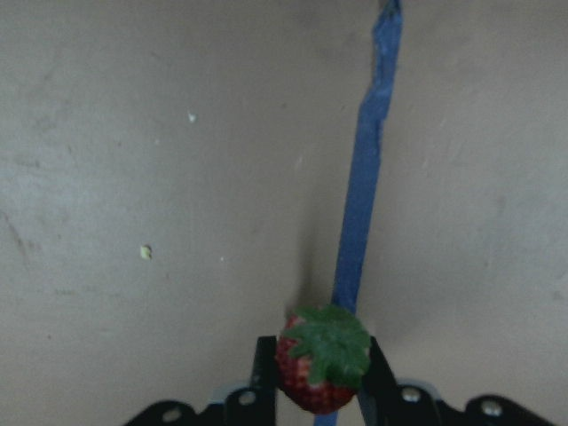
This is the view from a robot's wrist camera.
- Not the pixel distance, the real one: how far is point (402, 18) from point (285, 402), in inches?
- That's roughly 6 in.
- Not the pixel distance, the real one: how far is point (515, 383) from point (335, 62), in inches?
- That's roughly 6 in.
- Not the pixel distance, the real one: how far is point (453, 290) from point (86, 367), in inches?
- That's roughly 6 in.
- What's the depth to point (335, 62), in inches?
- Its depth is about 5 in.
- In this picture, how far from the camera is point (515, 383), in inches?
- Its depth is about 7 in.
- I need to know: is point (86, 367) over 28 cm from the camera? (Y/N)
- N
